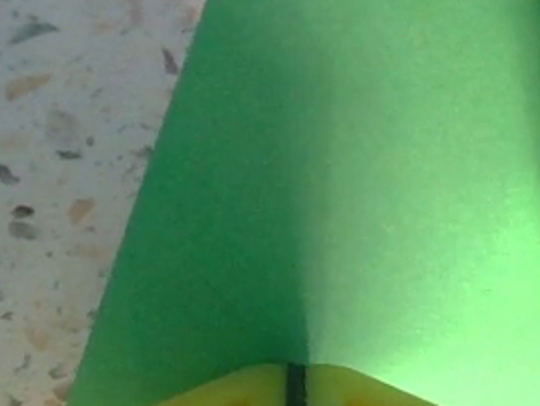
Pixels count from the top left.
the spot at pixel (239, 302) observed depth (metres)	0.086
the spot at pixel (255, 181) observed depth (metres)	0.079
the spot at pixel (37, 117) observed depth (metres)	0.067
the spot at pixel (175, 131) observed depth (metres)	0.073
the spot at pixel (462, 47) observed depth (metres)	0.079
